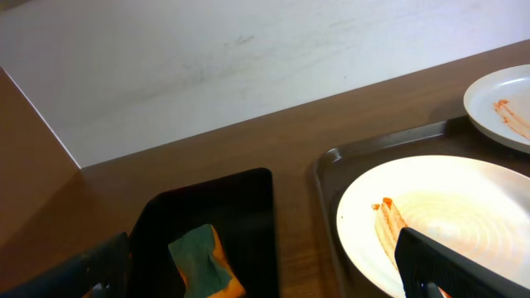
With pixel columns counted from the left edge, is the centre column minus the wiped plate at 460,197's column positive or negative?
[a] positive
[b] negative
b
Suppose the lens faces north horizontally: is the brown tray at 448,137 more to the west or east of the image centre?
[a] east
[b] west
a
After exchanging the two side halves of this picture, would the right half contain the part of the brown tray at 448,137?
[a] no
[b] yes
a
